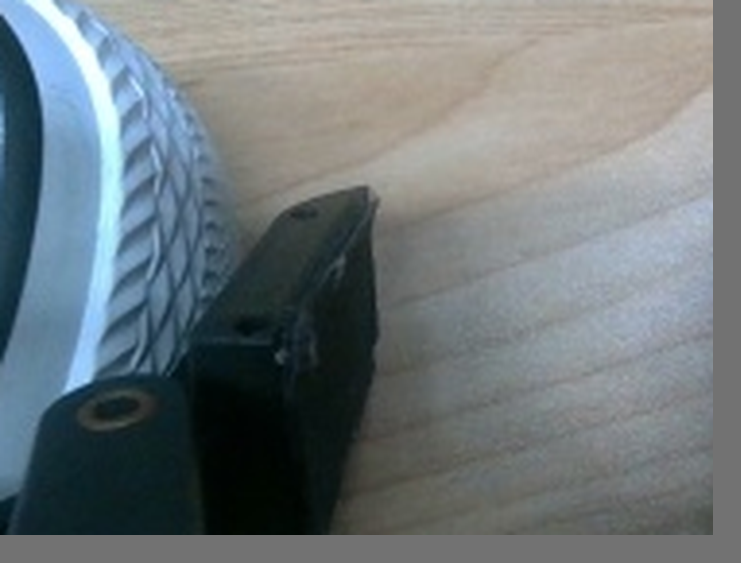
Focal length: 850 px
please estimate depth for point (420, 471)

10.4 centimetres

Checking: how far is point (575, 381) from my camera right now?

10.5 centimetres

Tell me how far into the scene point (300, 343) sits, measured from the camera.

7.1 centimetres

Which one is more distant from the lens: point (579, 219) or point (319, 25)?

point (319, 25)

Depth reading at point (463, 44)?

13.2 centimetres

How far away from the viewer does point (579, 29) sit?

13.0 centimetres

